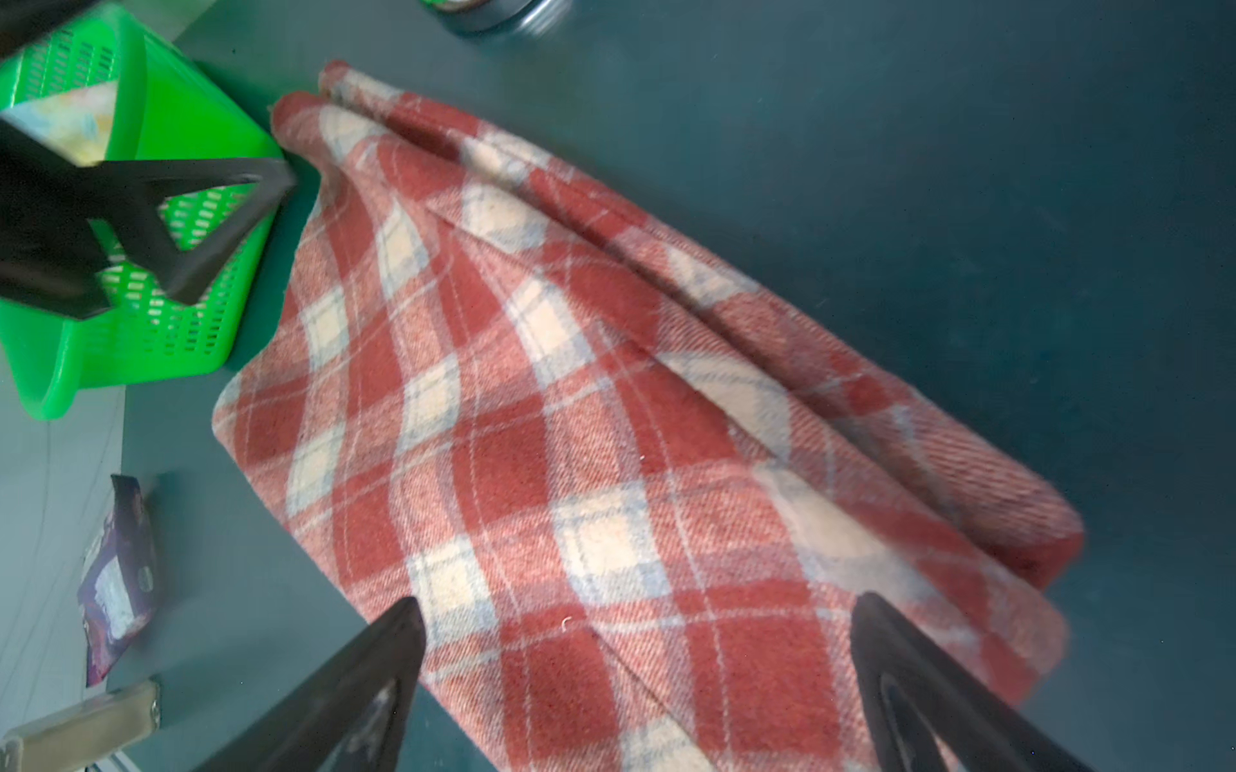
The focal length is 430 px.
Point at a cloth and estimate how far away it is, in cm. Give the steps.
Position in the image: (568, 400)
Opposite edges: (448, 712), (740, 274)
Span in pixels = √((740 − 448)² + (712 − 274)²) = 526 px
Actual span ≈ 20.9 cm
Depth = focal length × actual span ÷ span in pixels = 430 × 20.9 ÷ 526 = 17.1 cm
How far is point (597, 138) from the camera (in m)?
0.217
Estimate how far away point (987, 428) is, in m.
0.139
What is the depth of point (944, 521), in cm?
12.4
